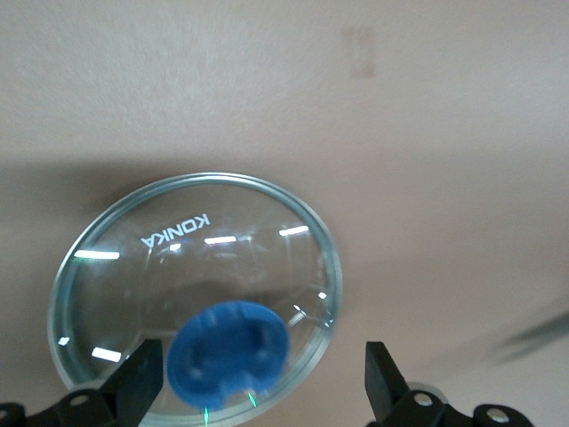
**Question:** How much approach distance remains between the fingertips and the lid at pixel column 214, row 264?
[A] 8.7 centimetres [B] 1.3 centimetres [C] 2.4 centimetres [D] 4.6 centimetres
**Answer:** [D] 4.6 centimetres

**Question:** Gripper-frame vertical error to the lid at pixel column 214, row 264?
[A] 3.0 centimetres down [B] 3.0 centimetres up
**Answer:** [B] 3.0 centimetres up

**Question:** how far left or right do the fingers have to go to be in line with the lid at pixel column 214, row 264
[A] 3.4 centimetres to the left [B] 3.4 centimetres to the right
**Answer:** [A] 3.4 centimetres to the left

